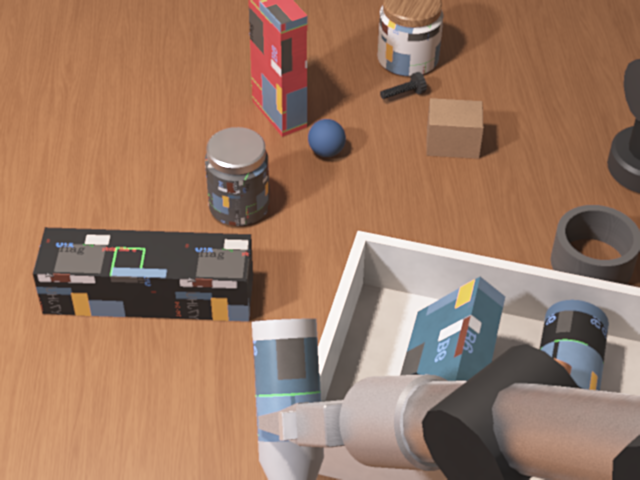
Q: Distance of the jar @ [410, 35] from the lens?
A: 1.5 meters.
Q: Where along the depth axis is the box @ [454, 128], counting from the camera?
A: 1.5 meters.
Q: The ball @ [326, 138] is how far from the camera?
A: 1.5 meters.
